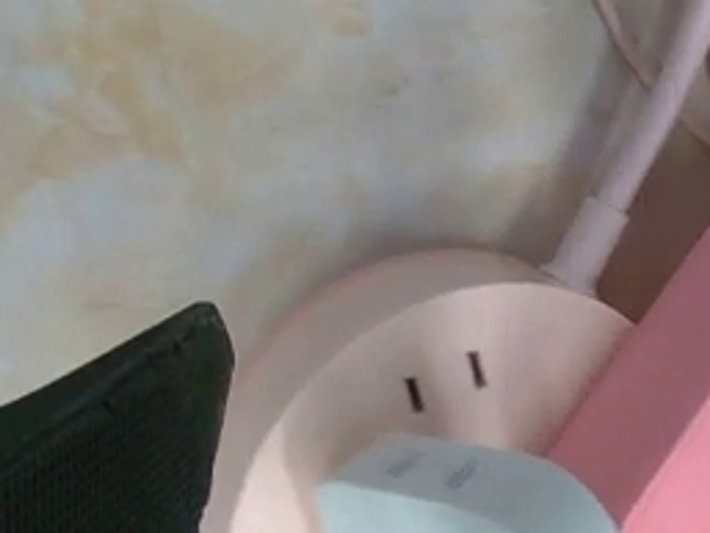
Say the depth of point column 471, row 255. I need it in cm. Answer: 24.8 cm
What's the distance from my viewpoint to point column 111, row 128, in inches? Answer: 9.7 in
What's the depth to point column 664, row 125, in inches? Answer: 9.7 in
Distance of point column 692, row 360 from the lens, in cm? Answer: 21.6 cm
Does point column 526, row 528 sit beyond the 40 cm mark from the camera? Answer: no
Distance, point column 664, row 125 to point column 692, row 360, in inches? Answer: 2.2 in
